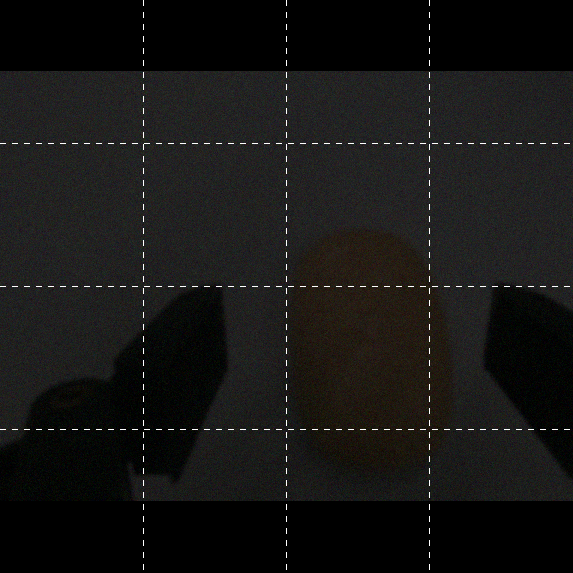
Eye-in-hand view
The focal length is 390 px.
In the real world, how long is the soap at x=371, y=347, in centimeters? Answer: 8.7
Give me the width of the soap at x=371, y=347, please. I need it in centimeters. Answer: 5.6
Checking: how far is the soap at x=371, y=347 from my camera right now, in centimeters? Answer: 12.9
